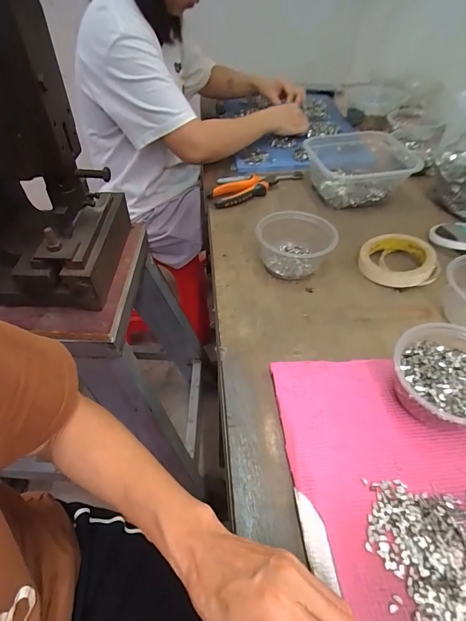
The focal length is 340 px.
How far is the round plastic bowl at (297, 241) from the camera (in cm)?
53.3
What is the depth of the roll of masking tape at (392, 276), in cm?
52.1
